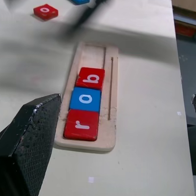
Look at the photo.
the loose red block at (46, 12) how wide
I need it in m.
About 0.035 m across.
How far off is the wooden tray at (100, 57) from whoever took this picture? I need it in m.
About 0.274 m.
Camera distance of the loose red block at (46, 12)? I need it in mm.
Its depth is about 317 mm.
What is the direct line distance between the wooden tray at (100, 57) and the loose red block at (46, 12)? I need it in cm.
About 13.1 cm, straight-line.
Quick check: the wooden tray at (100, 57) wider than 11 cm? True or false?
false
